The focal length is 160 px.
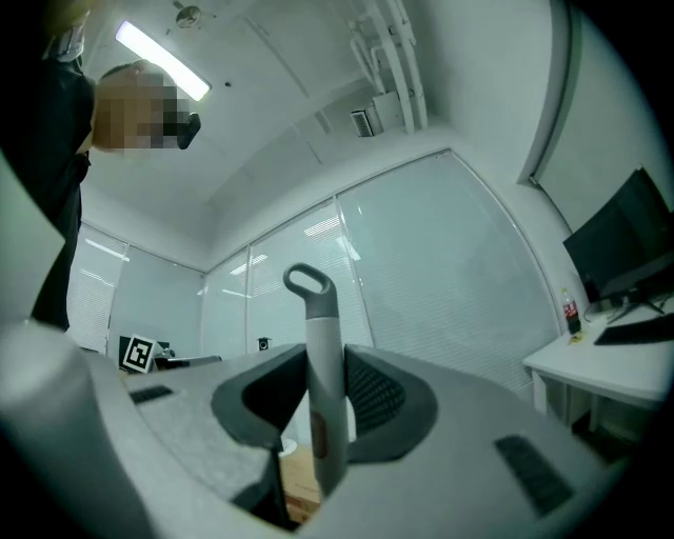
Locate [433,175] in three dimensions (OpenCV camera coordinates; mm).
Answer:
(750, -704, 979)

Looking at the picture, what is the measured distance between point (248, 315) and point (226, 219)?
1.777 m

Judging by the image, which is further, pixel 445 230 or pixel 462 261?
pixel 445 230

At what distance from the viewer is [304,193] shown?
152.2 cm

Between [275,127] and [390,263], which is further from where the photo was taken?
[275,127]

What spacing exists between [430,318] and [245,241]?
1.919 m

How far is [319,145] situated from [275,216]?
3.636 ft

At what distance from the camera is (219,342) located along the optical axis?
4.853 feet

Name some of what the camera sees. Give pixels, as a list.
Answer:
- broom handle [319,312]

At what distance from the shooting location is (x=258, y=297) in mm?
1380

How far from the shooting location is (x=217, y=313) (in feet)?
5.366

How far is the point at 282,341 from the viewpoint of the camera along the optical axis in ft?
3.714

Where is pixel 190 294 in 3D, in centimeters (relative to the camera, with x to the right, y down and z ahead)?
(-198.2, 35.0, 176.0)

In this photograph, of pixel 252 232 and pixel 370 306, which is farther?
pixel 252 232

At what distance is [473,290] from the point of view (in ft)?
2.295

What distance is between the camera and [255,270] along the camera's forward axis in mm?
1517

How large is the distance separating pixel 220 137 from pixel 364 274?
8.017ft

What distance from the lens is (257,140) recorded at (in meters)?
1.642
